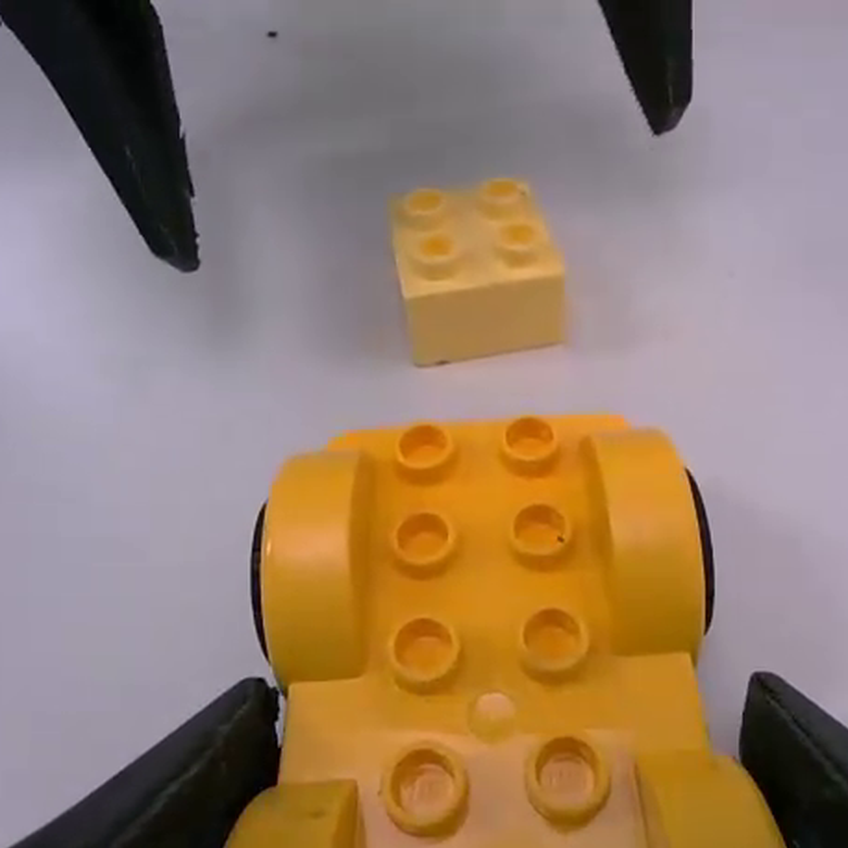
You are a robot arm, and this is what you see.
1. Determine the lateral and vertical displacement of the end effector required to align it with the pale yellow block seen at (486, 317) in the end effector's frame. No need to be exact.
The gripper should go 1 centimetre left and 3 centimetres up.
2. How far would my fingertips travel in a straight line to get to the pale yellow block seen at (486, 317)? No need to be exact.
That's about 8 centimetres.
